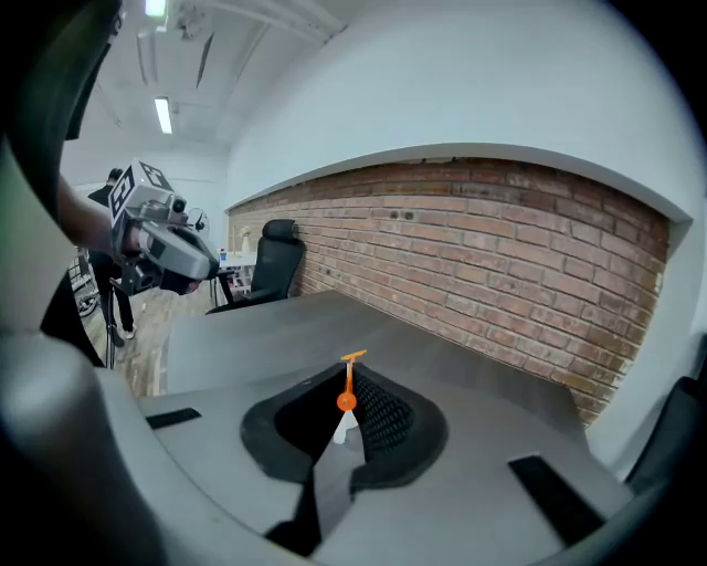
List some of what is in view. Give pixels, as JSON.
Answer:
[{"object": "stick", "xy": [348, 381]}]

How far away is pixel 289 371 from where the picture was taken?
36.7 centimetres

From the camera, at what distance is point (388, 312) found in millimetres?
761

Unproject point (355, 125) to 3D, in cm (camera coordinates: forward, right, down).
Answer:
(59.2, 0.7, -70.3)

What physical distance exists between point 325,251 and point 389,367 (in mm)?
785

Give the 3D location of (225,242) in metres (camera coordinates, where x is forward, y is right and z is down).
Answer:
(3.329, -3.003, -0.912)

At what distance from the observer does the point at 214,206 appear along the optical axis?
10.064 ft

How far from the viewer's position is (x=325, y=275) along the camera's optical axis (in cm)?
105.0

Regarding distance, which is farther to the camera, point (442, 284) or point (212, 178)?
point (212, 178)

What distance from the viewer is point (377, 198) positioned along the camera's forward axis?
73.3 cm

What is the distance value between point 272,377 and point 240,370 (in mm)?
85

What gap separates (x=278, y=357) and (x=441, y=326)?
0.578 meters

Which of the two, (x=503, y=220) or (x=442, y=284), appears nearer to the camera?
(x=503, y=220)

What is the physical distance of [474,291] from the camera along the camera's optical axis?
51.0 centimetres

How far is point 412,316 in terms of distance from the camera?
0.679 metres

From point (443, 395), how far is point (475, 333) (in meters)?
0.296

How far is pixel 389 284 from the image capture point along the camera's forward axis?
743 mm
